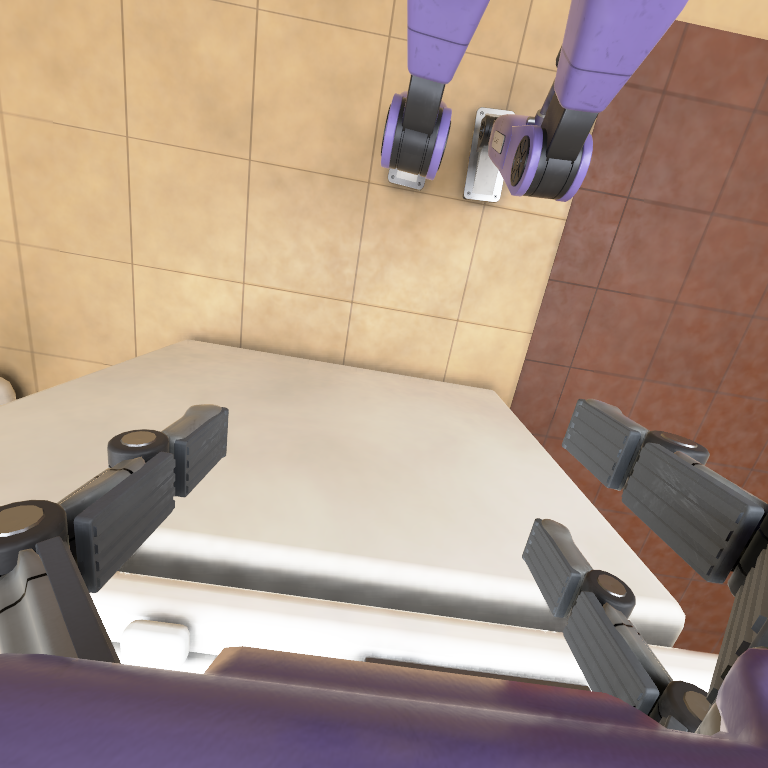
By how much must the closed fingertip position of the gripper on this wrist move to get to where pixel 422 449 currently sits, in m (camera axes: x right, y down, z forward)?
(0.068, 0.092, 0.524)

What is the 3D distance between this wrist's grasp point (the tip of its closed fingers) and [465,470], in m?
0.511

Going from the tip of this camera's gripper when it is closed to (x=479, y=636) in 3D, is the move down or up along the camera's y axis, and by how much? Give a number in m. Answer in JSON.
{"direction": "down", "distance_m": 0.203}

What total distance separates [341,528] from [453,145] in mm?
975

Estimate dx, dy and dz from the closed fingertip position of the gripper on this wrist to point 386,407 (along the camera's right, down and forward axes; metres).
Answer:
(0.003, 0.025, 0.694)

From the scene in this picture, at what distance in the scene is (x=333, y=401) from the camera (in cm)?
81.7

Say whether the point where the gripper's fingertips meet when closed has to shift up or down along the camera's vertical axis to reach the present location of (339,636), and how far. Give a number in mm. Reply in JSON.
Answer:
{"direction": "down", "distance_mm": 191}

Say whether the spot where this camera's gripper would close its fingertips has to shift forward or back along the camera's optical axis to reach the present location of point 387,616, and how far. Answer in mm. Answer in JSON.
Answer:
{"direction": "forward", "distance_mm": 193}

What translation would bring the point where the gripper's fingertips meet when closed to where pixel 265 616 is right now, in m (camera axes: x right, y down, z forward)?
(-0.107, 0.175, 0.174)

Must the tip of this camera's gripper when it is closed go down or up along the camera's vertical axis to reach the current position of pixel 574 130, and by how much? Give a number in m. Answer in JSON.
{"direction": "up", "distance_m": 0.370}

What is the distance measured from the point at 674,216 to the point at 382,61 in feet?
2.857

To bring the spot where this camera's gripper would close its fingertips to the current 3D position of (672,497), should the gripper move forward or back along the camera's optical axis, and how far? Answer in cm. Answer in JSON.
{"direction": "back", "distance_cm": 5.4}

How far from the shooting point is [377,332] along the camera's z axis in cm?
109.9

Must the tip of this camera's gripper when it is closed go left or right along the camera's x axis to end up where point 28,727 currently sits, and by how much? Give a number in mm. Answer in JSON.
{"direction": "left", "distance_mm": 24}

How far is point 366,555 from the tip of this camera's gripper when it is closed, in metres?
0.306

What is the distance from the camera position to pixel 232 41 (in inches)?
34.77

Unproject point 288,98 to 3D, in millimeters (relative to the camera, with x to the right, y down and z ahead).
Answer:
(-242, -724, 918)

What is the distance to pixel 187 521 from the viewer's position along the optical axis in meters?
0.405

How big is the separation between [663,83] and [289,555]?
4.342 feet

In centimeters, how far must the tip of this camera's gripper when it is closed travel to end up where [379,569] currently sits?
30.2
